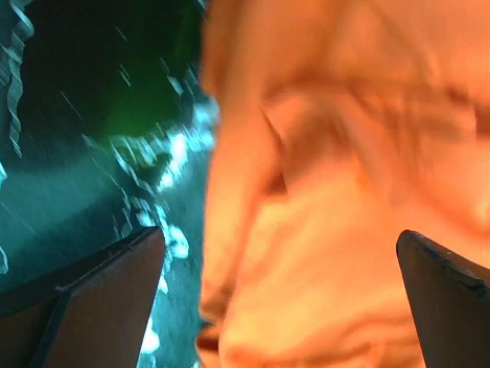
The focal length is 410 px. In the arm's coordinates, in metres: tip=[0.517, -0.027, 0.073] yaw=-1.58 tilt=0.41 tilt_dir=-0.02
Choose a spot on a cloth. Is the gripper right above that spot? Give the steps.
Cloth: pixel (393, 101)
Spot straight below the gripper: (282, 188)
Error right in the picture ≈ 0.047 m
Error up in the picture ≈ 0.039 m
Picture right, in the arm's axes = (cos(yaw), sin(yaw)) = (cos(-1.58), sin(-1.58)) = (-0.009, -1.000)
Picture up, in the arm's axes = (-sin(yaw), cos(yaw)) = (1.000, -0.009)
Move = error right × picture right + error up × picture up = 0.047 × (-0.009, -1.000) + 0.039 × (1.000, -0.009) = (0.039, -0.047) m
New position = tip + move = (0.517, -0.027) + (0.039, -0.047) = (0.556, -0.074) m
Length of the move = √(0.039² + (-0.047)²) = 0.061 m
Lined up (within 0.02 m)? 0.061 ≥ 0.02, so no
